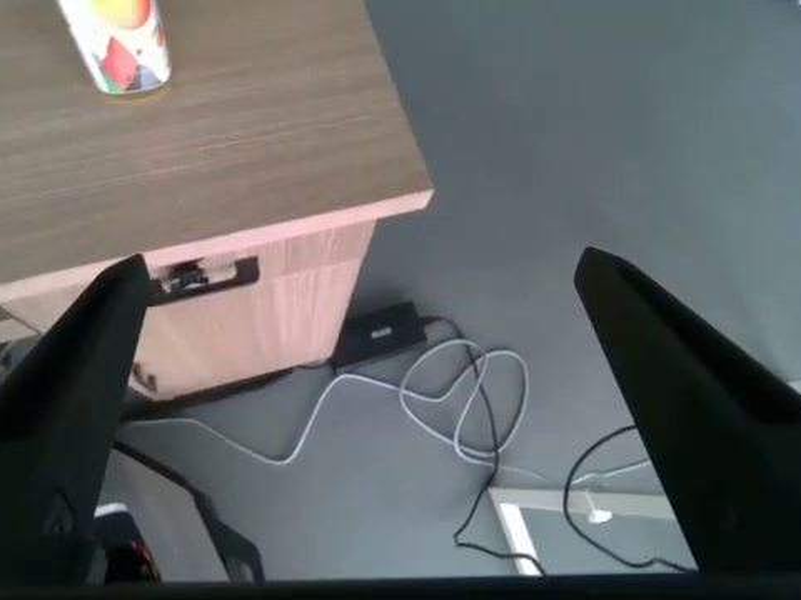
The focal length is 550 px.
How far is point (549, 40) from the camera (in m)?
1.467
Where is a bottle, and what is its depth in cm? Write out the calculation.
Position in the image: (119, 40)
Endpoints: (79, 50), (164, 33)
Size in pixels = √((164 − 79)² + (50 − 33)²) = 87 px
Physical size ≈ 6.2 cm
Distance from the camera = focal length × physical size ÷ size in pixels = 550 × 6.2 ÷ 87 = 39.2 cm
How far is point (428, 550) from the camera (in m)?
1.032
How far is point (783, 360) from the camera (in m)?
1.199
